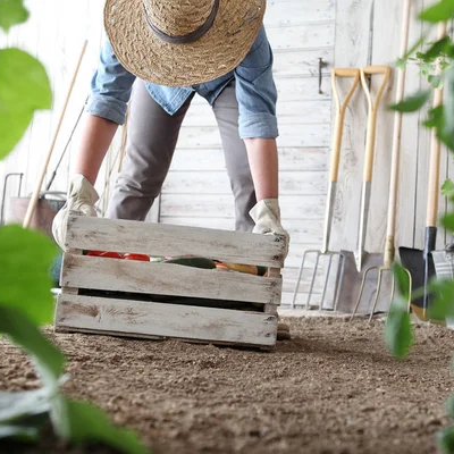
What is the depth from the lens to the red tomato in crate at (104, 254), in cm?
170.7
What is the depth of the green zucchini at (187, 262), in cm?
171.2
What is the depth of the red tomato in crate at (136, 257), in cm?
173.7
